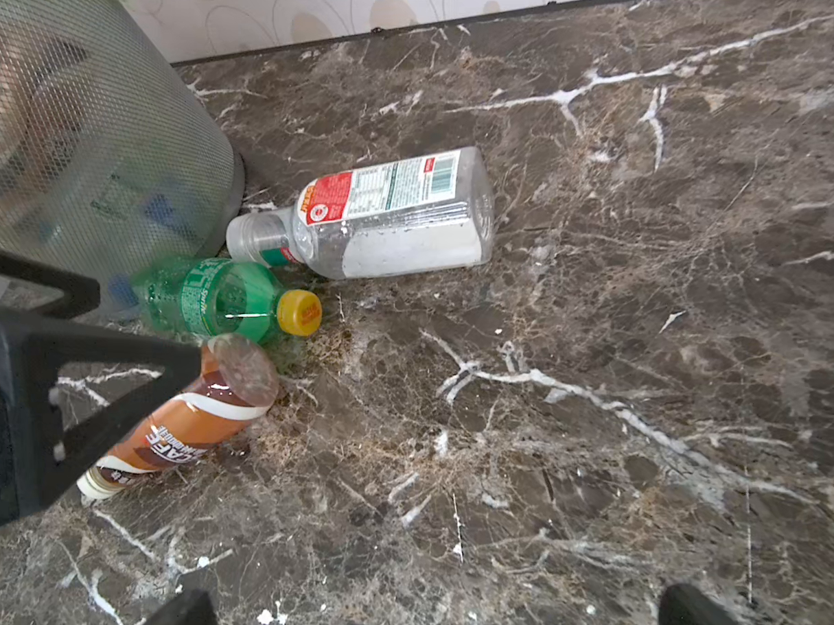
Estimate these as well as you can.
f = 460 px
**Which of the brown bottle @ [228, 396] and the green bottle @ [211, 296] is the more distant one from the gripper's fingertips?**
The green bottle.

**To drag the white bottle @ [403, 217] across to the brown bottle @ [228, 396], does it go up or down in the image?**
Down.

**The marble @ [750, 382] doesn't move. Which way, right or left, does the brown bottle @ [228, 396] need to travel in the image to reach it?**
Right.

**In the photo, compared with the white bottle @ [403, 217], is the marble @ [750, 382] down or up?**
Down.

